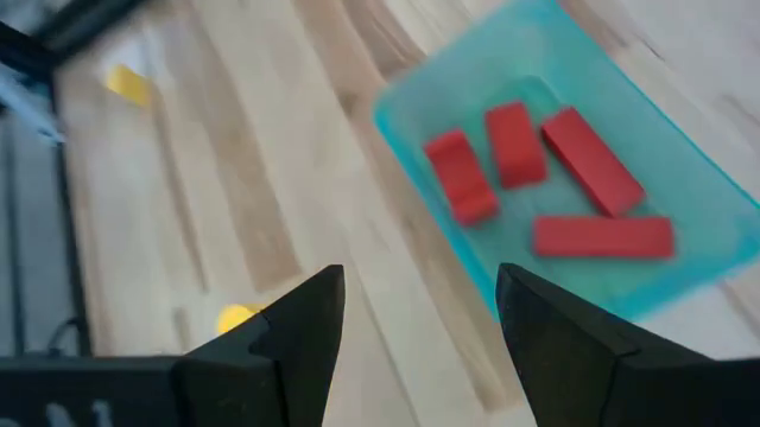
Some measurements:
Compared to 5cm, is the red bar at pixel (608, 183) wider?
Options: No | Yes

No

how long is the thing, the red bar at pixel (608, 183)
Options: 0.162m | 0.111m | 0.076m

0.076m

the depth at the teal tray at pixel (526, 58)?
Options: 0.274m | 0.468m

0.274m

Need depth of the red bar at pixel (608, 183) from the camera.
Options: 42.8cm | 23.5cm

23.5cm

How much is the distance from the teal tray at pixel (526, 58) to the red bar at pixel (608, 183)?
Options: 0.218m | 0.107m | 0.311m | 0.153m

0.107m

